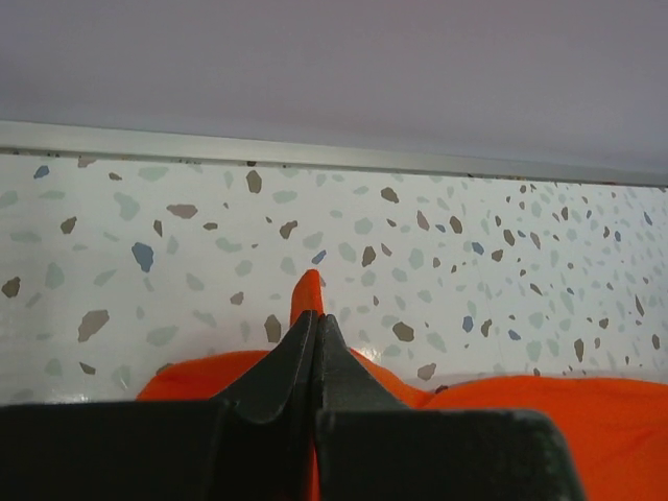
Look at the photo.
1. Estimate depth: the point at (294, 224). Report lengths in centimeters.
33.3 cm.
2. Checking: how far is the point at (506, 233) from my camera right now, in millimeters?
435 mm.
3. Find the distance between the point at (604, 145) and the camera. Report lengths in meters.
0.475 m.
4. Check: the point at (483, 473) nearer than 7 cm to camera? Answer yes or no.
Yes.
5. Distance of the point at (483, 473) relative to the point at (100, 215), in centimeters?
30.2 cm.
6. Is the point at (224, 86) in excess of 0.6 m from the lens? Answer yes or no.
No.
